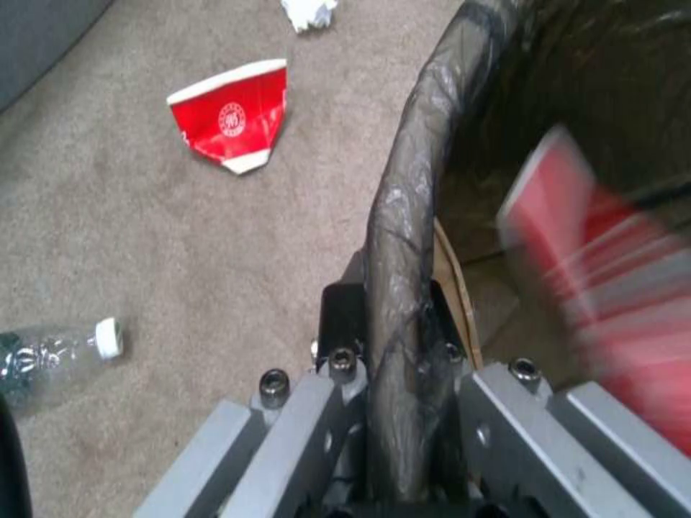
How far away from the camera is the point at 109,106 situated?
0.524 meters

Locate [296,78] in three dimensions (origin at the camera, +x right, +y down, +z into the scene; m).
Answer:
(-0.083, -0.232, 0.584)

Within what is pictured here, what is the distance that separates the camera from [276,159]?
0.518 m

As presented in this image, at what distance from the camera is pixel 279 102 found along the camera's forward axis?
51.2cm

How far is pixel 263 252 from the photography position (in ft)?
1.520

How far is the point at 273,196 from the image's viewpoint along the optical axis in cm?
49.5

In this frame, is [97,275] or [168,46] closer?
[97,275]

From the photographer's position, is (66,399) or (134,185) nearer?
(66,399)

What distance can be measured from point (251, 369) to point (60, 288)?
24.6cm

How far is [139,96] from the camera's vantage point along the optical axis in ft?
1.763

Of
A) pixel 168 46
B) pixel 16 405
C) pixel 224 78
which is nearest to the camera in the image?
pixel 16 405

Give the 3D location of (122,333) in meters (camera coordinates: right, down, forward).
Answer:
(-0.263, 0.062, 0.410)

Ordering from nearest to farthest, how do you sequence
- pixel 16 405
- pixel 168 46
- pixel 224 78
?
pixel 16 405, pixel 224 78, pixel 168 46

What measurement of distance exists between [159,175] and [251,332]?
0.224m

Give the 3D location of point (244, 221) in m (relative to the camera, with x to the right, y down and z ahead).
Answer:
(-0.138, -0.043, 0.477)

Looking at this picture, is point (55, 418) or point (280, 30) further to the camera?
point (280, 30)

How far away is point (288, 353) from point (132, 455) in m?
0.182

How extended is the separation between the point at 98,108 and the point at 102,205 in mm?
137

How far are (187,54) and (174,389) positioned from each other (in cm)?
41.9

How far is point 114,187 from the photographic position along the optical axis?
1.563ft

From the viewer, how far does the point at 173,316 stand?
1.387ft

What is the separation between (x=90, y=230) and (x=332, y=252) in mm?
317

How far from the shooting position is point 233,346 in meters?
0.419
